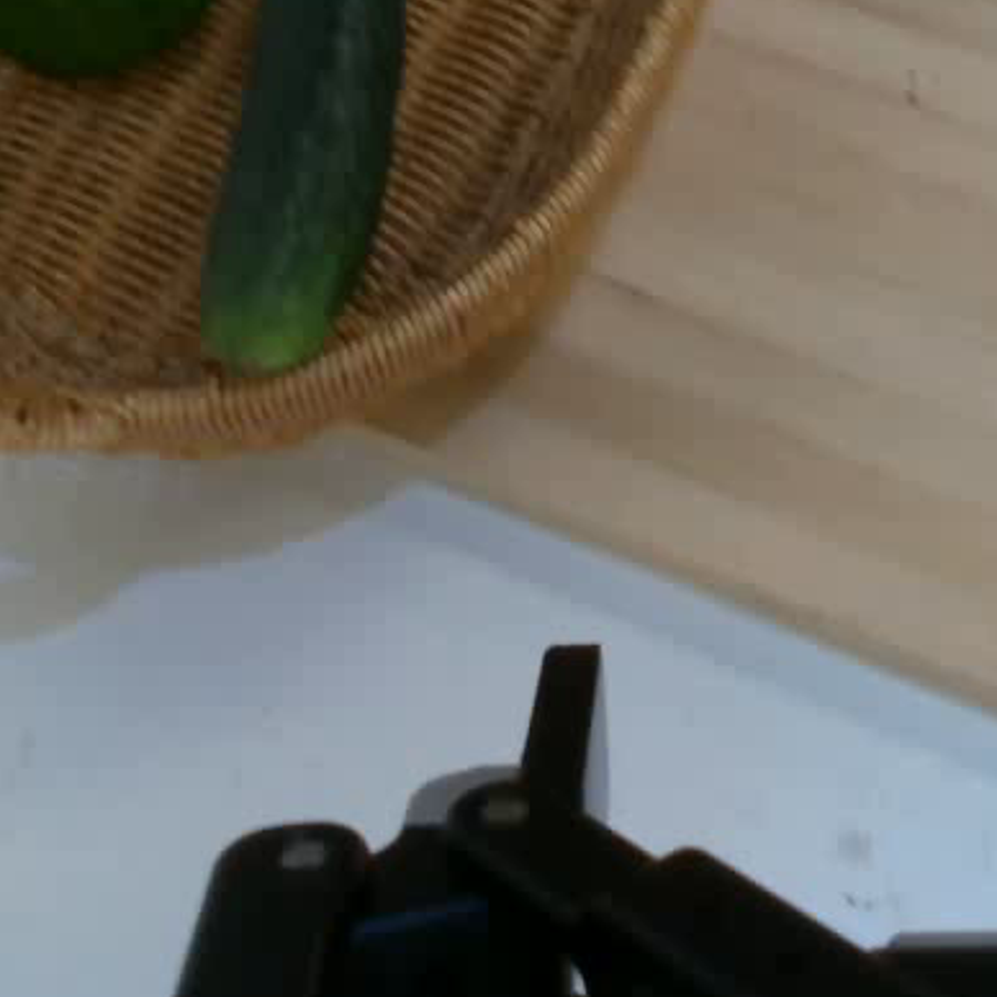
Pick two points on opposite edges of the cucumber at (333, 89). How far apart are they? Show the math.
Physical span ≈ 3.6 cm
Edge pixels: (254, 73), (397, 102)
Span in the image = √((397 - 254)² + (102 - 73)²) = 146 px
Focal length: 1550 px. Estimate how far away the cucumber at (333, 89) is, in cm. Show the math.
Depth = focal length · physical span / span in the image = 1550 · 3.6 / 146 = 38.2 cm
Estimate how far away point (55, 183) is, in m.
0.469
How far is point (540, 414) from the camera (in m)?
0.445
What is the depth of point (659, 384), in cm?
44.8
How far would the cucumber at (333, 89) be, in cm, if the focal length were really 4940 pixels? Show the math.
Depth = focal length · physical span / span in the image = 4940 · 3.6 / 146 = 121.8 cm
